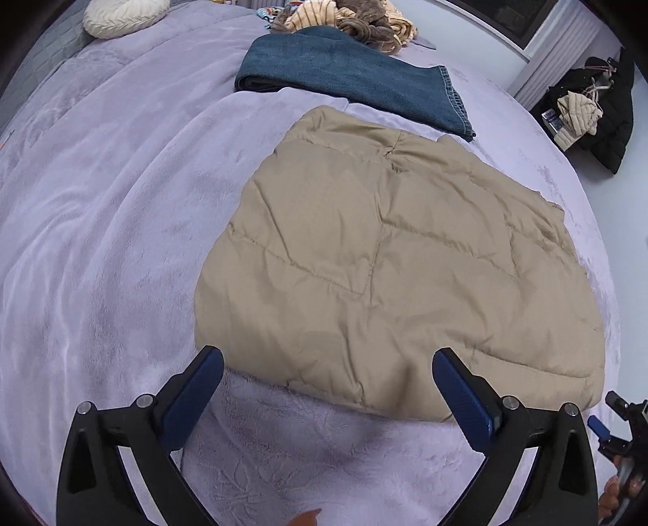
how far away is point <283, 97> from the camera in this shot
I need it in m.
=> 0.282
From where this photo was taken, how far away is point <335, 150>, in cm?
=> 21.4
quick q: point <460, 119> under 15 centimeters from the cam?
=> No.
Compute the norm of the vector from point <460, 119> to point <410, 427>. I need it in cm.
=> 48.1
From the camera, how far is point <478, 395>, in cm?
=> 6.8
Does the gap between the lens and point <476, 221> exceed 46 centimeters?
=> No.
